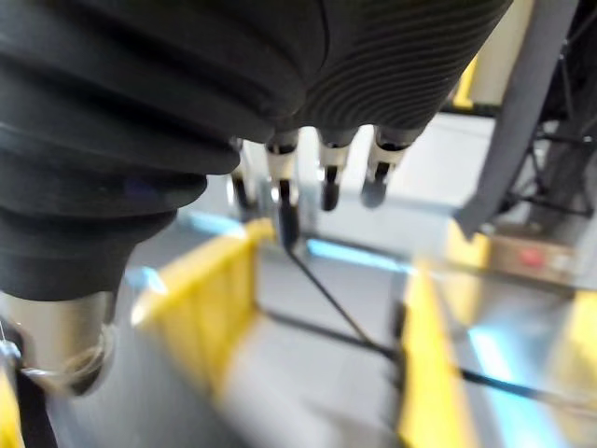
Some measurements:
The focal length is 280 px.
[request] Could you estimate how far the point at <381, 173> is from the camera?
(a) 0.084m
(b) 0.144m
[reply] b
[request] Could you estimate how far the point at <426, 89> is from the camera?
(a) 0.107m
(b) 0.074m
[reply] b
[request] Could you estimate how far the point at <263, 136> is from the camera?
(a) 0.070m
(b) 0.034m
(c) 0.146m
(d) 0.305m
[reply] a
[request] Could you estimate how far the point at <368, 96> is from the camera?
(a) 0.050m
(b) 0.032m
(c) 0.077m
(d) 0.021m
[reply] c
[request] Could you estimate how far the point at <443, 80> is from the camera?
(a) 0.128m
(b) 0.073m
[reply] b
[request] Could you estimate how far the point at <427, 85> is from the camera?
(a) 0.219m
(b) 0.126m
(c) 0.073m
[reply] c
